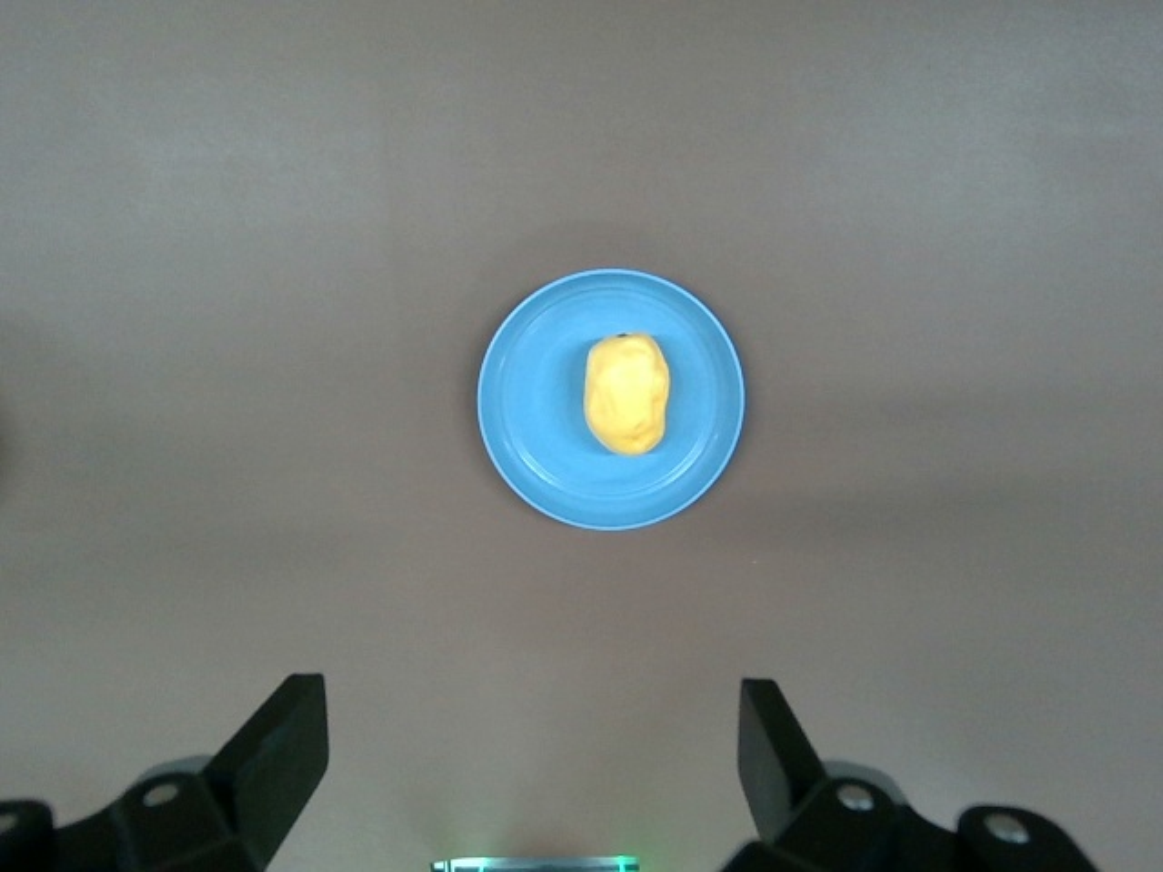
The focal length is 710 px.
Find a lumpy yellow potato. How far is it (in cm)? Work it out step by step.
Pixel: (626, 396)
Edges: (626, 335), (626, 455)
Size in the image = 455 − 335 = 120 px
True size ≈ 8.7 cm
Depth = focal length × true size ÷ size in the image = 710 × 8.7 ÷ 120 = 51.5 cm
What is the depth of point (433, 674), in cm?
59.9
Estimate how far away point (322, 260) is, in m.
0.519
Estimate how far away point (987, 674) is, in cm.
59.0
